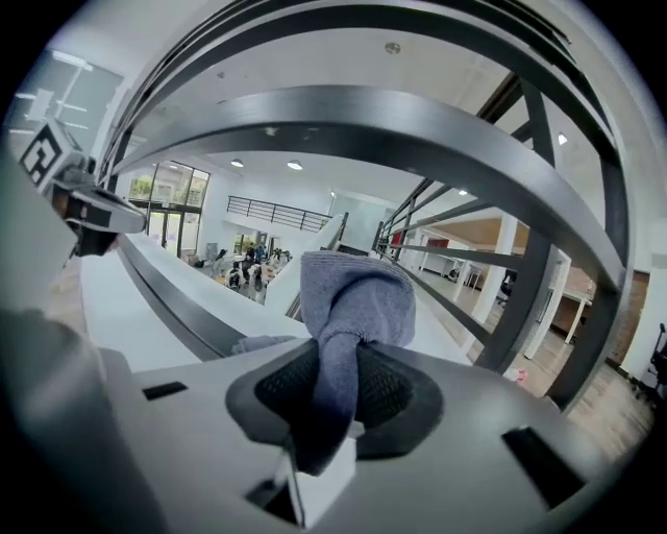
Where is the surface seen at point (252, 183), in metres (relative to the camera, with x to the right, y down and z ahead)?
(-4.262, -4.352, 7.290)

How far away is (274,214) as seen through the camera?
7.14 m

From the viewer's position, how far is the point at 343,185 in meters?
6.14

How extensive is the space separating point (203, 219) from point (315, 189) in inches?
236.69

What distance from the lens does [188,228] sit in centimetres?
619.7

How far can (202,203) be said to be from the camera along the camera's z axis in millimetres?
6462

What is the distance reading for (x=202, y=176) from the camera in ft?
19.42

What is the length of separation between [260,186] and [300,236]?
3656 millimetres

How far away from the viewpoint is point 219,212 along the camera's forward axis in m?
7.33

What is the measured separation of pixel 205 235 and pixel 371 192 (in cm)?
855.8

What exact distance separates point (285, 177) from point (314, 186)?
165.6 centimetres

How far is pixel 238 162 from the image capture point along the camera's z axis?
5678 mm

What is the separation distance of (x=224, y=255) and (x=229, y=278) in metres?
1.69

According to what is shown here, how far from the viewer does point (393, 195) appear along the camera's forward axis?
5.71 meters

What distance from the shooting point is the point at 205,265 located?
7.21 metres

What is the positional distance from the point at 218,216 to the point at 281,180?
4095 mm

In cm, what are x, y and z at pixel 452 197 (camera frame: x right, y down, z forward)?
(465.1, -262.7, 500.2)

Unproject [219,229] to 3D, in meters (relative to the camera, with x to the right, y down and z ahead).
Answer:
(-6.450, -1.995, 7.715)
